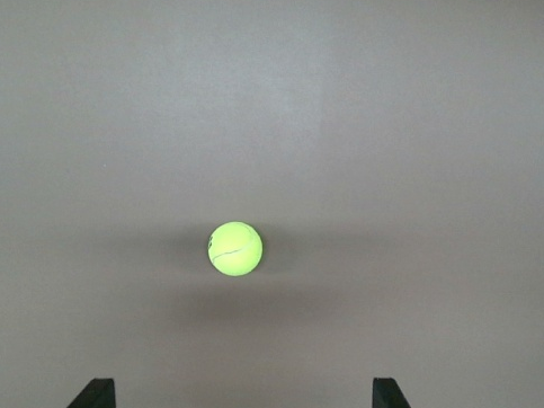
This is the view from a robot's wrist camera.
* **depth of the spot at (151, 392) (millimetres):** 575
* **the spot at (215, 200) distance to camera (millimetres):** 548
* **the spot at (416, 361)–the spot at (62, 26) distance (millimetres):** 614
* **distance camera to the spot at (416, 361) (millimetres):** 584
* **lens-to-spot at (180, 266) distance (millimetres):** 557
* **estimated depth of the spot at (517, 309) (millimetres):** 581
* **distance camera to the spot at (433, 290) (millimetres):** 573
